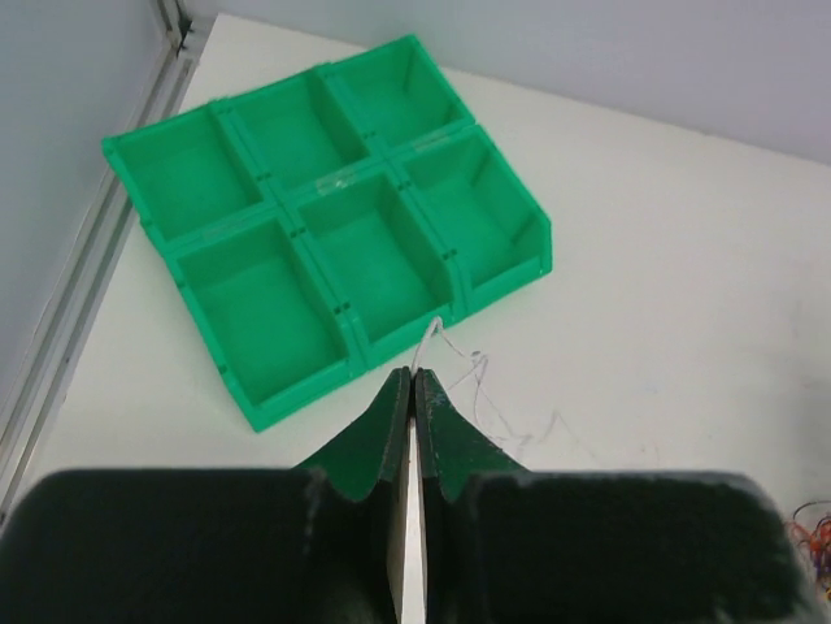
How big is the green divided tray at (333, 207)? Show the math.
Actual size: about 35.6 cm
Edge pixels: (178, 287), (475, 123)
Apparent size = sqrt((475 - 178)^2 + (287 - 123)^2) = 339 px
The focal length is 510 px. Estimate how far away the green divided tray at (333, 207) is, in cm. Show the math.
Depth = focal length * actual size / apparent size = 510 * 35.6 / 339 = 53.6 cm
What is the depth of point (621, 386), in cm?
57.7
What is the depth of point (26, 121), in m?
0.467
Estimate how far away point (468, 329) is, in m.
0.572
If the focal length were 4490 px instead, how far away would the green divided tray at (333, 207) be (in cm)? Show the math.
Depth = focal length * actual size / apparent size = 4490 * 35.6 / 339 = 471.5 cm
